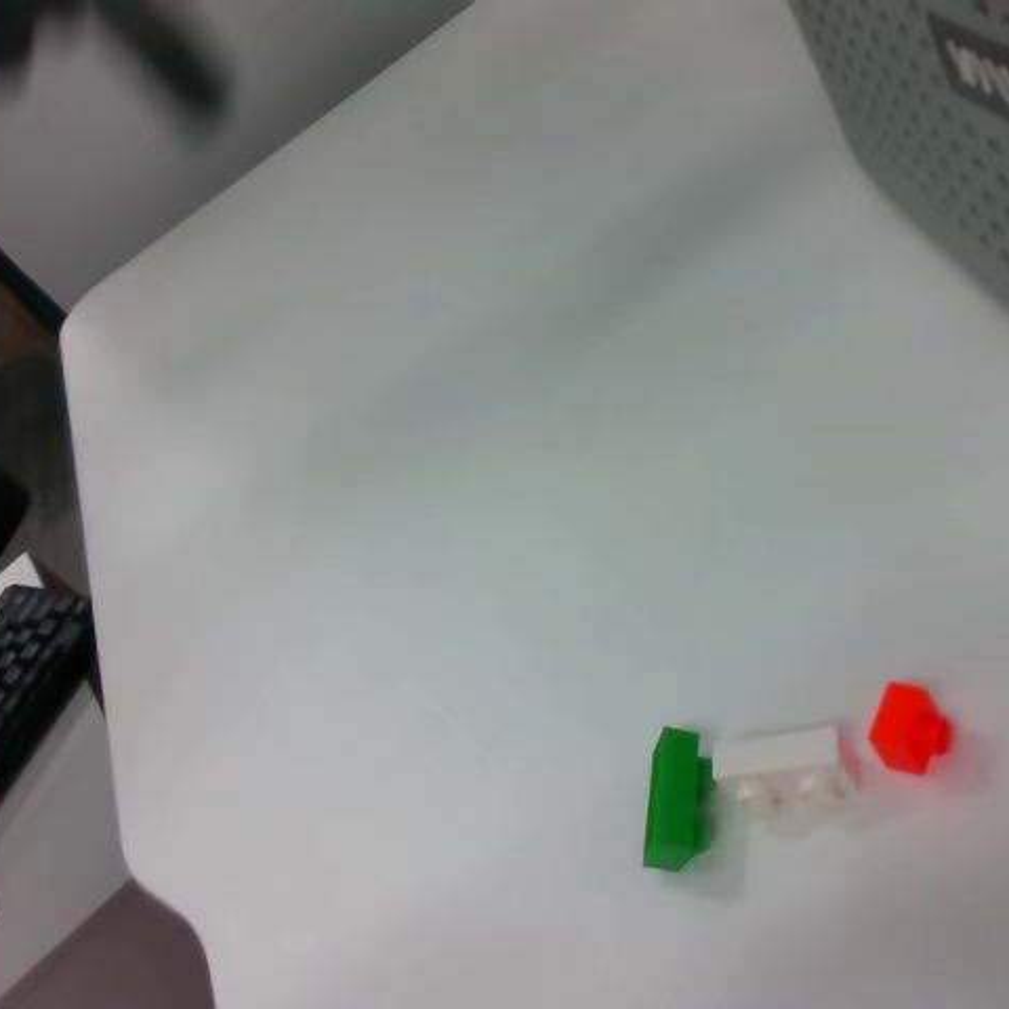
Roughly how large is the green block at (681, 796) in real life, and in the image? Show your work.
Real size ≈ 3.3 cm
Opposite edges: (674, 871), (688, 733)
Size in the image = √((688 - 674)² + (871 - 733)²) = 139 px
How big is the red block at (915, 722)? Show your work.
Real size ≈ 1.9 cm
Opposite edges: (898, 768), (928, 692)
Size in the image = √((928 - 898)² + (768 - 692)²) = 82 px
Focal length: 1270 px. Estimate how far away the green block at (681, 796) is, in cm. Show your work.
Depth = focal length · real size / size in the image = 1270 · 3.3 / 139 = 30.2 cm
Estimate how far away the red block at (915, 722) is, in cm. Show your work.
Depth = focal length · real size / size in the image = 1270 · 1.9 / 82 = 29.4 cm
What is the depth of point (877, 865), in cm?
29.1
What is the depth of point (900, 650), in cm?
32.0
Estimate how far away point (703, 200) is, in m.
0.471
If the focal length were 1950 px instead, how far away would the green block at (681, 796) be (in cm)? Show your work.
Depth = focal length · real size / size in the image = 1950 · 3.3 / 139 = 46.3 cm
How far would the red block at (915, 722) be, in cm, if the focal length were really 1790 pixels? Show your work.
Depth = focal length · real size / size in the image = 1790 · 1.9 / 82 = 41.5 cm
